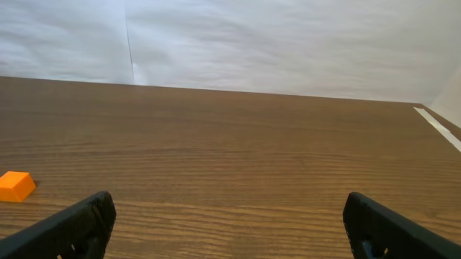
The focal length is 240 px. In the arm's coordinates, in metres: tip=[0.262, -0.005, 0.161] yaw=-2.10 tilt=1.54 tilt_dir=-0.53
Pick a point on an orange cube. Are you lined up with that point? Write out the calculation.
Orange cube: pixel (16, 182)
Going straight down, the gripper lands: below the picture
Gap right in the picture ≈ -0.256 m
Gap up in the picture ≈ 0.141 m
Picture right, in the arm's axes = (cos(yaw), sin(yaw)) = (cos(-2.10), sin(-2.10)) = (-0.505, -0.863)
Picture up, in the arm's axes = (-sin(yaw), cos(yaw)) = (0.863, -0.505)
Move = gap right × picture right + gap up × picture up = -0.256 × (-0.505, -0.863) + 0.141 × (0.863, -0.505) = (0.251, 0.150) m
Goal = tip + move = (0.262, -0.005) + (0.251, 0.150) = (0.513, 0.145) m
Distance to move = √(0.251² + 0.150²) = 0.292 m
Lined up (within 0.02 m)? 0.292 ≥ 0.02, so no
